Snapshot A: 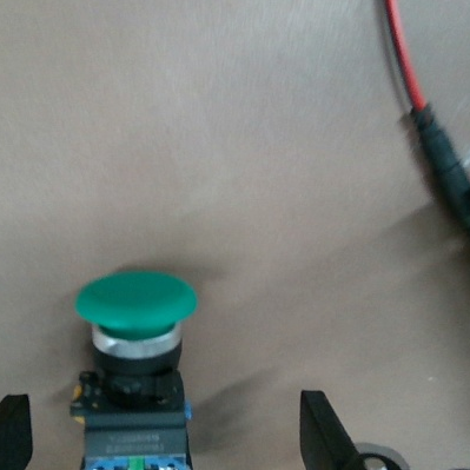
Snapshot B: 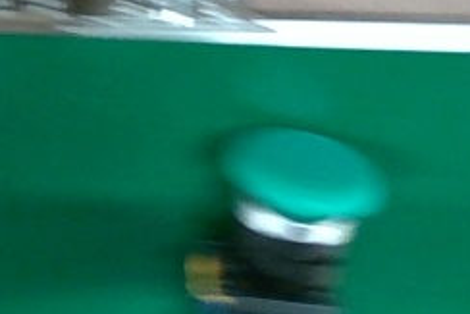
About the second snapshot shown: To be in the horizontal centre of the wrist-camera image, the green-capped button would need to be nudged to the left.
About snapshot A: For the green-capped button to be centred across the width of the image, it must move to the right.
